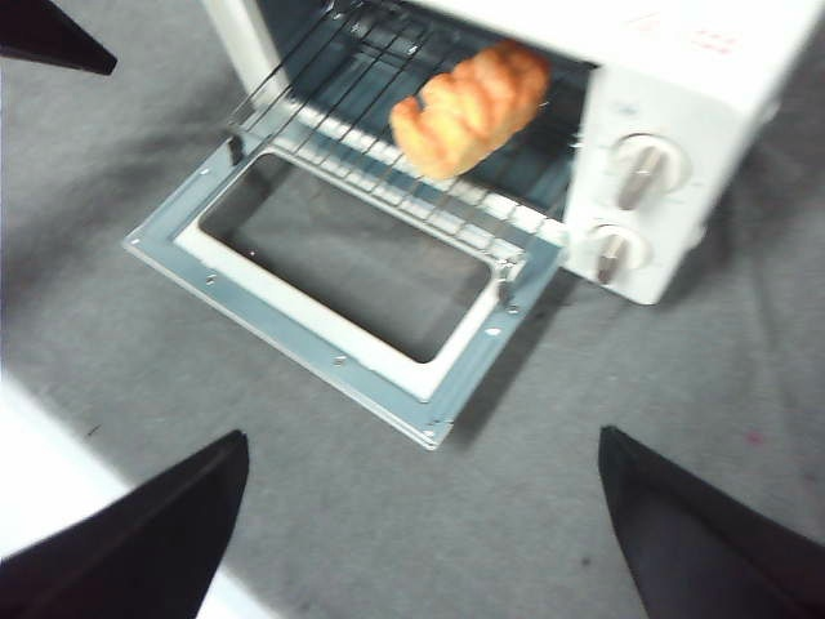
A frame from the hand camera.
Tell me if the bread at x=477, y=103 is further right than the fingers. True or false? True
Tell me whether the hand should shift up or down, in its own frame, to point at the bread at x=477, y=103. Up
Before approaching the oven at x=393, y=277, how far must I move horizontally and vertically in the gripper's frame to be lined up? Left by 2.3 centimetres and down by 7.1 centimetres
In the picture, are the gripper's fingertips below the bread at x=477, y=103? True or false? True
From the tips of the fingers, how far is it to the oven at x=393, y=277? approx 33.9 centimetres
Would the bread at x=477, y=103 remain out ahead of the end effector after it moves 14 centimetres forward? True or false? True
